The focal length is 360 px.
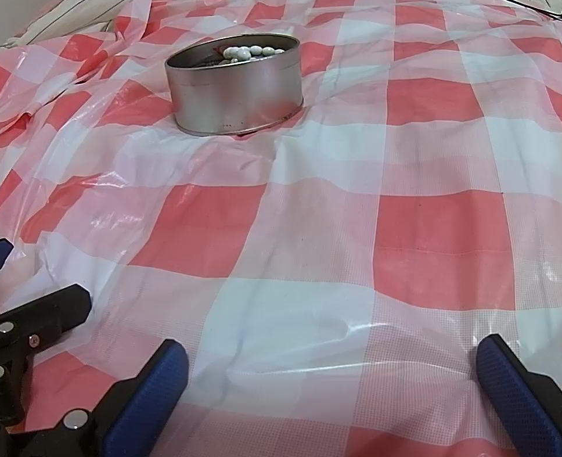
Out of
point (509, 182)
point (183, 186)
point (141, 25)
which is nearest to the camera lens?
point (509, 182)

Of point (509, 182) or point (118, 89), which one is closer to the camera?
point (509, 182)

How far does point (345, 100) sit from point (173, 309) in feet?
0.521

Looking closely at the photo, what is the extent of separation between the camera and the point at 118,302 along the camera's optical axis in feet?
0.462

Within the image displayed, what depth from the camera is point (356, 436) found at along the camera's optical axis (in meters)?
0.081

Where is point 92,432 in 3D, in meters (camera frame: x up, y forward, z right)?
(-0.045, 0.063, -0.045)

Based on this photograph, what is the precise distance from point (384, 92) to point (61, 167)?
0.744ft

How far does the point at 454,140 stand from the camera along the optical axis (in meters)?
0.162

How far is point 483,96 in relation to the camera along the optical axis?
18.3cm

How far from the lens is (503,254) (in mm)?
117

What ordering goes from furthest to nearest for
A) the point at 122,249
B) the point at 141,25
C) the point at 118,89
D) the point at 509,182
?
1. the point at 141,25
2. the point at 118,89
3. the point at 122,249
4. the point at 509,182

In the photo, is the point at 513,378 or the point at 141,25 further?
the point at 141,25

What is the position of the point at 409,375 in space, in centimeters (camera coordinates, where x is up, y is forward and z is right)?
(-4.4, 9.5, 3.7)

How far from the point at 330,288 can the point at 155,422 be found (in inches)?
2.94

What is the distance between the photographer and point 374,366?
99 mm

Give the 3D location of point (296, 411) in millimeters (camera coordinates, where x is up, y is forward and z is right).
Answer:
(-51, 91, 3)

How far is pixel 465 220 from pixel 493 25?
0.337 m

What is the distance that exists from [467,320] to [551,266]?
43 mm

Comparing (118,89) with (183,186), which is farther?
(118,89)

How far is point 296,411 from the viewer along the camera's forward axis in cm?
9.1

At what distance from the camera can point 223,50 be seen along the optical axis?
0.274 meters

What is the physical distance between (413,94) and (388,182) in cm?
8.1

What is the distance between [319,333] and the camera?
0.369 feet
